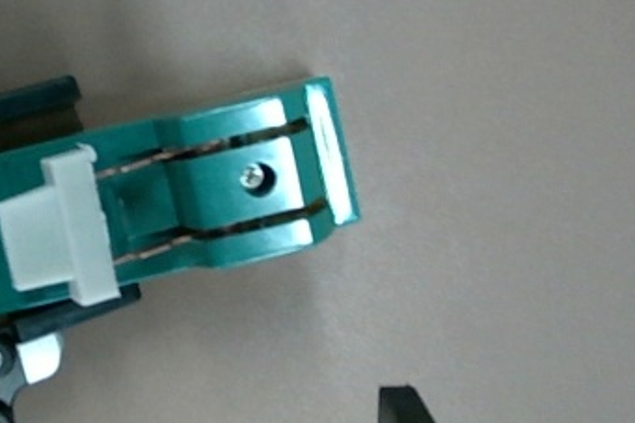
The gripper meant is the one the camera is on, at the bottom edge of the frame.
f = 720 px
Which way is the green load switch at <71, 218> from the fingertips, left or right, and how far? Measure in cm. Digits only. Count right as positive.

-2.4

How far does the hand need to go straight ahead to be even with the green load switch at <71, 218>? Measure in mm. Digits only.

19

